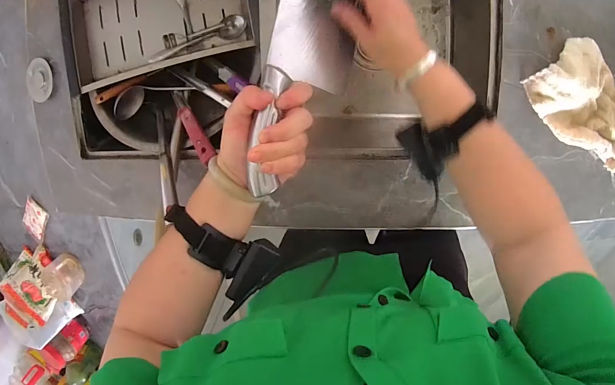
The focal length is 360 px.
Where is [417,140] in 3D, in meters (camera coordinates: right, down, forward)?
(0.123, -0.057, 0.379)

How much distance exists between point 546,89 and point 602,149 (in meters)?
0.142

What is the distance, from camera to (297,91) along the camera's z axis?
1.042ft

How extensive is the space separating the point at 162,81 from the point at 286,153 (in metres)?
0.399

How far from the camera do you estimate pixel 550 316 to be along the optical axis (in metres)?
0.199

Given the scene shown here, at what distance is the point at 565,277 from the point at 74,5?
785 mm

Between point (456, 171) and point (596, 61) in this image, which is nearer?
point (456, 171)

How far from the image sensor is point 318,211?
0.559 meters

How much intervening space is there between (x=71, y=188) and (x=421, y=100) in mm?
663

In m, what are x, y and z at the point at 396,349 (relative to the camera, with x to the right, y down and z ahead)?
(0.058, 0.105, 0.214)

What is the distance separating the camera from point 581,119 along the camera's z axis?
0.425 m

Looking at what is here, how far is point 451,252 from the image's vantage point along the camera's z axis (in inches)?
22.45

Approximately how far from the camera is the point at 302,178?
1.777ft

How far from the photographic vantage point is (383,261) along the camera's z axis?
1.431 ft

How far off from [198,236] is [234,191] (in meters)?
0.056

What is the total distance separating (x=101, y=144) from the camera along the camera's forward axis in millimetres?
571

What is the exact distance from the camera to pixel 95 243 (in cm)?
65.1

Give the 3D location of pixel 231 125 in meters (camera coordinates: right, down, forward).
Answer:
(-0.070, -0.061, 0.317)

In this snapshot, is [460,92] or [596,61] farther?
[596,61]

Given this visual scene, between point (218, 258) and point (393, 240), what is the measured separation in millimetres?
384
